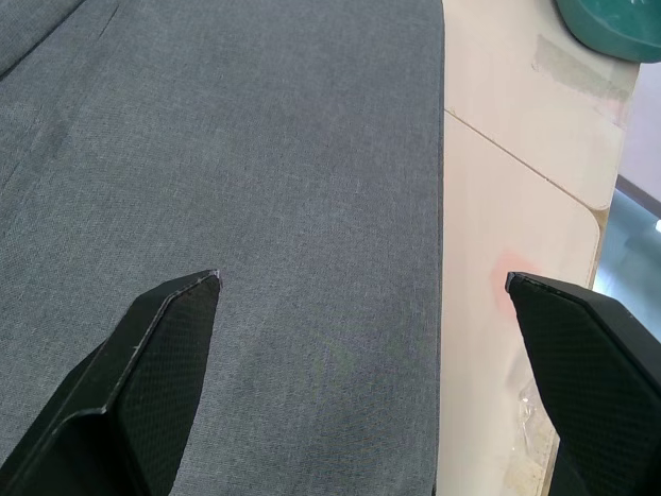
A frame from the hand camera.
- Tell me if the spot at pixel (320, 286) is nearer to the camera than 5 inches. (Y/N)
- N
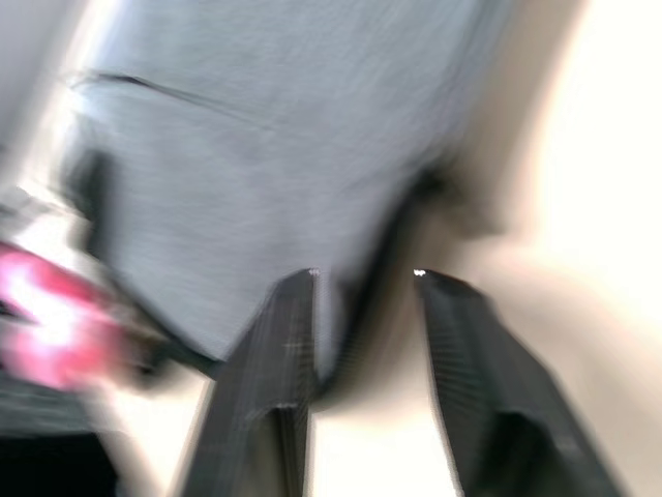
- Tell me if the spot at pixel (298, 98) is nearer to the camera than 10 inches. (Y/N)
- Y
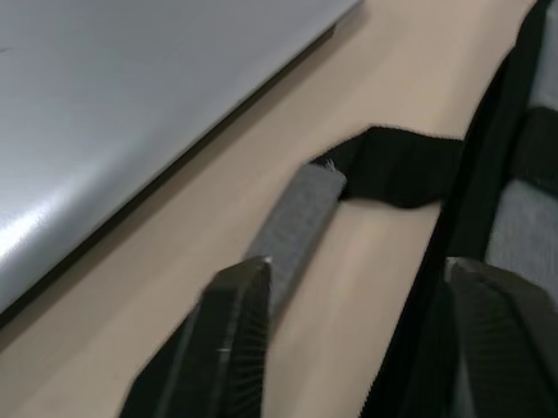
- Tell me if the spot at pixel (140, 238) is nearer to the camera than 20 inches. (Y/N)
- Y
